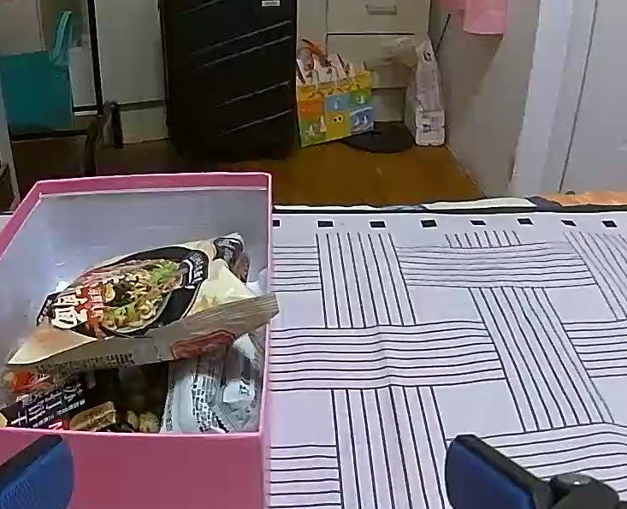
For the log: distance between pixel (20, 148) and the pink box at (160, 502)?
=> 152.2 centimeters.
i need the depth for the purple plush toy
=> I'd need a view that shows the purple plush toy, and this one doesn't.
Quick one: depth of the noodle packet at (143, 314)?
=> 33.7 centimeters.
